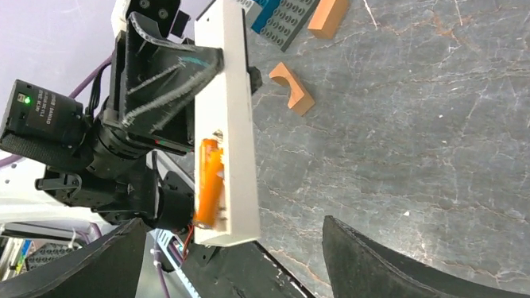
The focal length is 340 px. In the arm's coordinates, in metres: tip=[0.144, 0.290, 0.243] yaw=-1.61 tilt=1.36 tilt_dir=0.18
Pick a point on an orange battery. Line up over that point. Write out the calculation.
Orange battery: at (210, 191)
Where the gripper would land: (418, 274)
Gap right in the picture ≈ -0.021 m
Gap up in the picture ≈ 0.023 m
Picture right, in the arm's axes = (cos(yaw), sin(yaw)) = (cos(-1.61), sin(-1.61)) = (-0.039, -0.999)
Picture up, in the arm's axes = (-sin(yaw), cos(yaw)) = (0.999, -0.039)
Move = gap right × picture right + gap up × picture up = -0.021 × (-0.039, -0.999) + 0.023 × (0.999, -0.039) = (0.024, 0.020) m
Goal = tip + move = (0.144, 0.290) + (0.024, 0.020) = (0.168, 0.310) m
Distance to move = √(0.024² + 0.020²) = 0.031 m
Already lined up (within 0.02 m)? 0.031 ≥ 0.02, so no
